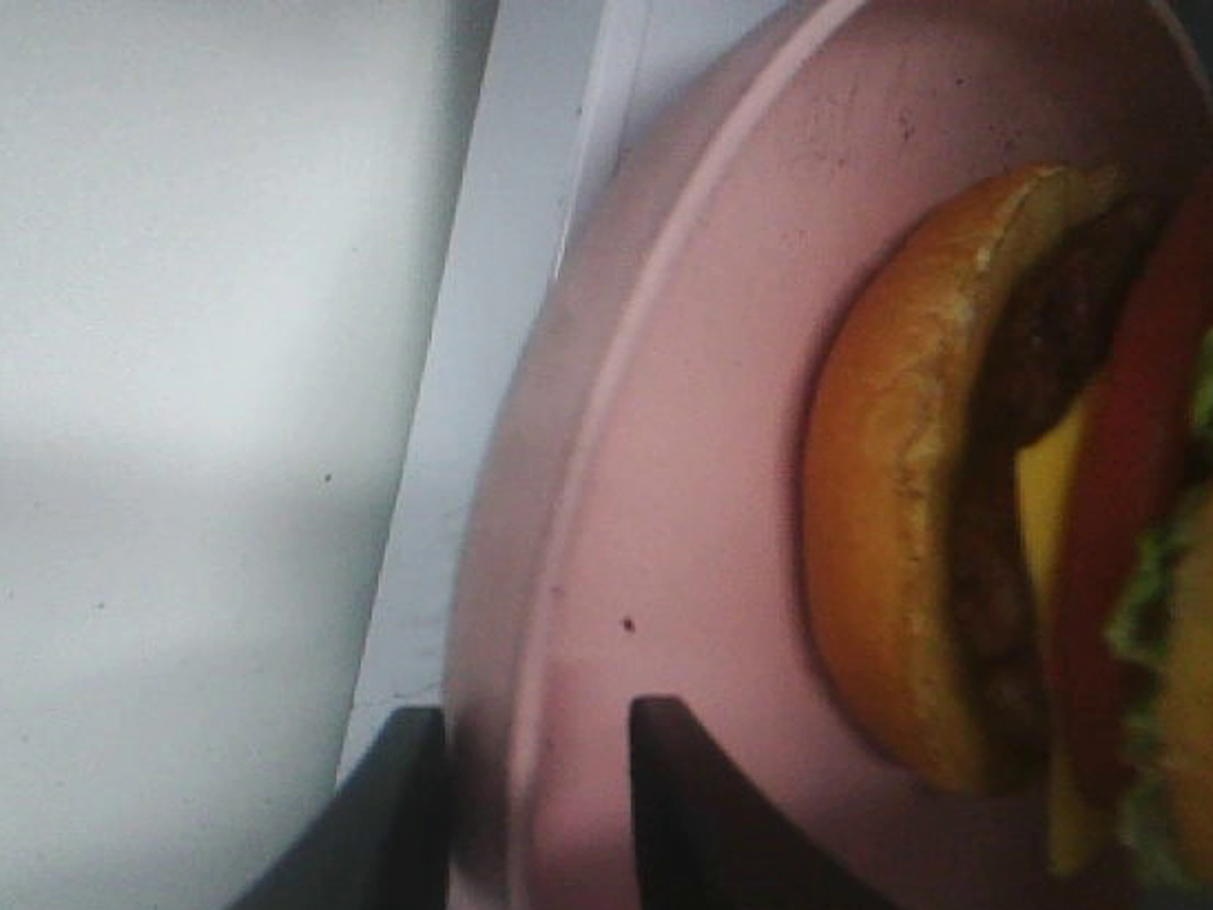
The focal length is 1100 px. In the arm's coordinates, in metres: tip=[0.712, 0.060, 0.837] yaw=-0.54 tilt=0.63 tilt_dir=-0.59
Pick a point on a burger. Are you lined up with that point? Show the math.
Burger: pixel (972, 466)
Where the gripper would land if lowered vertically: (222, 522)
Offset right in the picture ≈ 0.090 m
Offset up in the picture ≈ 0.014 m
Picture right, in the arm's axes = (cos(yaw), sin(yaw)) = (cos(-0.54), sin(-0.54)) = (0.858, -0.514)
Picture up, in the arm's axes = (-sin(yaw), cos(yaw)) = (0.514, 0.858)
Move = offset right × picture right + offset up × picture up = 0.090 × (0.858, -0.514) + 0.014 × (0.514, 0.858) = (0.084, -0.034) m
Target = tip + move = (0.712, 0.060) + (0.084, -0.034) = (0.796, 0.026) m
Length of the move = √(0.084² + (-0.034)²) = 0.091 m
Lined up (within 0.02 m)? 0.091 ≥ 0.02, so no
